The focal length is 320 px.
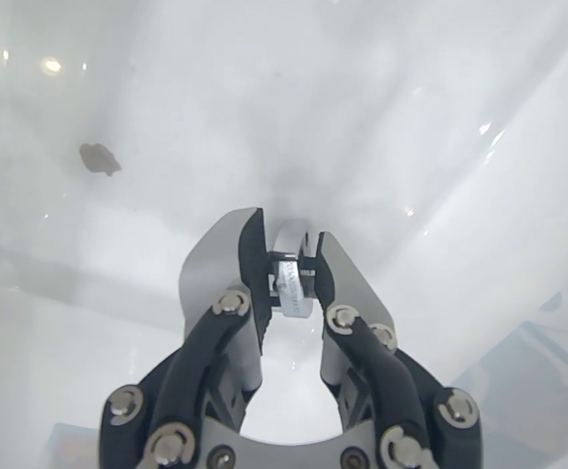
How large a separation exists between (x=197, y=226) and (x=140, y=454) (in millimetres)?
87

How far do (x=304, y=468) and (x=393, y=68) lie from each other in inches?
4.55

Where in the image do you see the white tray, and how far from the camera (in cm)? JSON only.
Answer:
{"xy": [358, 52], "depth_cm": 10.4}

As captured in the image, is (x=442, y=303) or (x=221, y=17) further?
(x=442, y=303)

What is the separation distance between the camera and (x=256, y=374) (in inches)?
3.93

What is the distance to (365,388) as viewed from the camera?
75 millimetres

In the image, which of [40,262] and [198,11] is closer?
[198,11]

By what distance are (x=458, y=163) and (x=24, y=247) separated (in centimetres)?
18.4

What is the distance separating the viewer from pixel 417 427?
6.4cm

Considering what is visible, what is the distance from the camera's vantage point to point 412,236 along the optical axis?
0.146m

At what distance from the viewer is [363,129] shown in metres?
0.119

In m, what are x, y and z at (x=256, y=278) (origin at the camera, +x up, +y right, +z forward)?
(-0.015, -0.010, 0.110)

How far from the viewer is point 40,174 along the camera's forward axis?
4.63 inches

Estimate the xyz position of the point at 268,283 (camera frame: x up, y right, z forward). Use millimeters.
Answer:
(-18, -6, 119)

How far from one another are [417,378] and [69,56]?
0.464 feet

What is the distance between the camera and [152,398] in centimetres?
7.3

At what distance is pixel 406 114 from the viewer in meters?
0.116

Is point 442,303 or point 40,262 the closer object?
point 40,262
